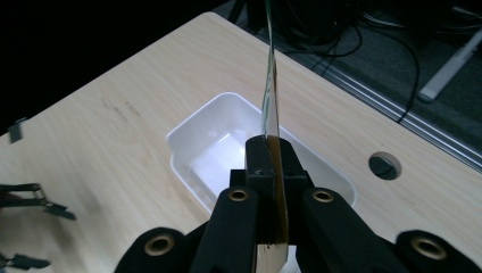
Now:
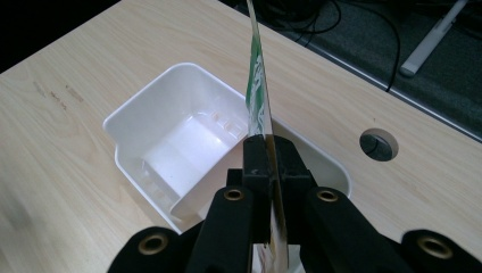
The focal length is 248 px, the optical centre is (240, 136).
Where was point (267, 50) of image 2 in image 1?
[292, 80]
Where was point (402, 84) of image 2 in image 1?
[420, 109]
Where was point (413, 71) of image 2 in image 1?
[431, 96]
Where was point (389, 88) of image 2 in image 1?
[406, 112]
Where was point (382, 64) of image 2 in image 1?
[400, 88]
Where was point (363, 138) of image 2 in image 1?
[373, 161]
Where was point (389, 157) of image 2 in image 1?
[393, 177]
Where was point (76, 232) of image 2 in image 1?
[135, 220]
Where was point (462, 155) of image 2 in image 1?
[457, 179]
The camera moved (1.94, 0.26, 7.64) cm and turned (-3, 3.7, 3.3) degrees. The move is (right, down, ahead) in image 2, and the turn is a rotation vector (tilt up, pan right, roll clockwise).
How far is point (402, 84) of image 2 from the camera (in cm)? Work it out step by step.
Same point in image 1: (420, 109)
Lens distortion: small
Without the rotation = (420, 109) rotated by (3, -3.7, -3.3) degrees = (396, 88)
Parallax in x = 396 - 402 = -6 px, too small to triangulate
Depth by eye: about 113.0 cm
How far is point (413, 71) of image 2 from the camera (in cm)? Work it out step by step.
Same point in image 1: (431, 96)
Lens distortion: small
Without the rotation = (431, 96) rotated by (3, -3.7, -3.3) degrees = (406, 75)
Parallax in x = 406 - 413 = -7 px, too small to triangulate
Depth by eye: about 111.4 cm
